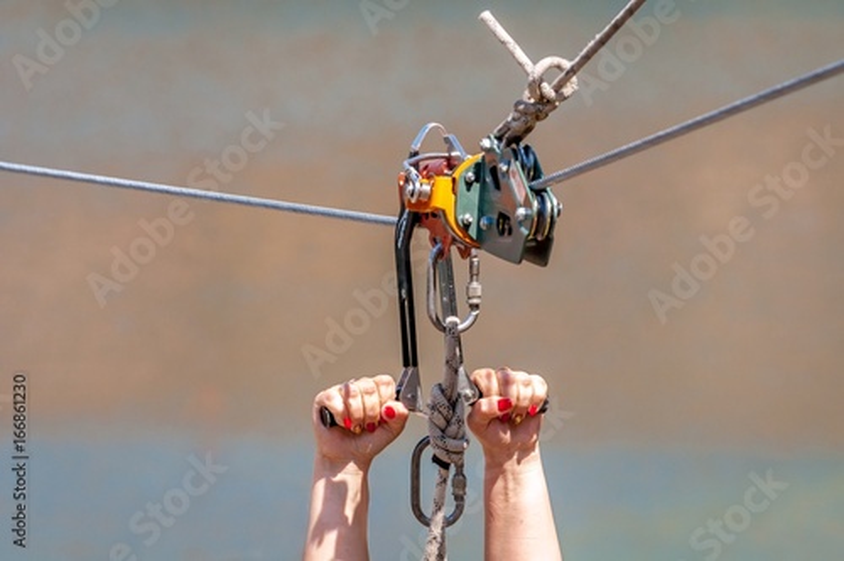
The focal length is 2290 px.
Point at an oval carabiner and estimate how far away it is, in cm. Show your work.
Location: (416, 487)
Opposite edges: (414, 448), (453, 522)
Span in the image = √((453 - 414)² + (522 - 448)²) = 84 px
Actual span ≈ 8.4 cm
Depth = focal length · actual span / span in the image = 2290 · 8.4 / 84 = 229.0 cm
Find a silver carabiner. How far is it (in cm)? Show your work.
Location: (449, 288)
Opposite edges: (441, 242), (461, 332)
Span in the image = √((461 - 441)² + (332 - 242)²) = 92 px
Actual span ≈ 9.1 cm
Depth = focal length · actual span / span in the image = 2290 · 9.1 / 92 = 226.5 cm
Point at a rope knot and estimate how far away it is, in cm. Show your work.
Location: (448, 406)
Opposite edges: (446, 467), (451, 316)
Span in the image = √((451 - 446)² + (467 - 316)²) = 151 px
Actual span ≈ 15.1 cm
Depth = focal length · actual span / span in the image = 2290 · 15.1 / 151 = 229.0 cm
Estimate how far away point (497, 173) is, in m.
2.202
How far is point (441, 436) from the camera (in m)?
2.293
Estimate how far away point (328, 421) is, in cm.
236.8
